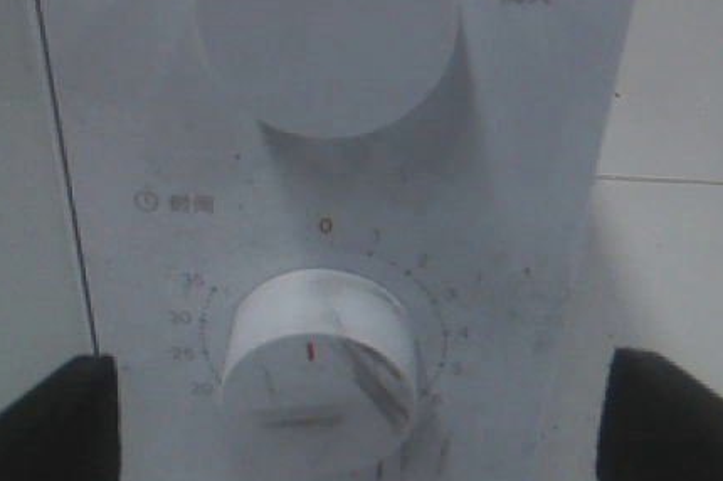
Report the point-to-point distance between the smooth white round plastic knob at (328,15) and the white dial knob at (320,374).
A) 107 millimetres B) 171 millimetres C) 67 millimetres
-> C
Am I right that the white dial knob at (320,374) is wider than 78 millimetres?
A) No B) Yes
-> A
I'm trying to figure out if the smooth white round plastic knob at (328,15) or the white dial knob at (320,374) is closer to the camera. Which?
A) the white dial knob B) the smooth white round plastic knob
-> B
